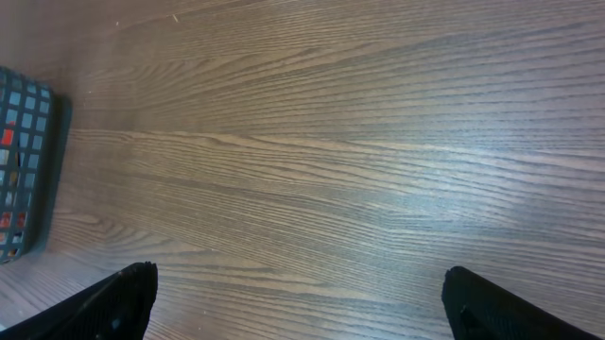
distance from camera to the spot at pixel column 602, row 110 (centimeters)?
Estimated at 25.9 centimeters.

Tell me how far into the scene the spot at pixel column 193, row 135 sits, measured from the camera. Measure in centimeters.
Roughly 47.1 centimeters.

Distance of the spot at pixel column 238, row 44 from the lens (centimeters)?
45.7 centimeters, roughly.

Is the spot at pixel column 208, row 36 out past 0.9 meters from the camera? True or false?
False

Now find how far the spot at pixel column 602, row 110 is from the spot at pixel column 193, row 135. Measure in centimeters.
Roughly 47.2 centimeters in a straight line.

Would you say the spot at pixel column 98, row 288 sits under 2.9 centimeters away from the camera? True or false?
False

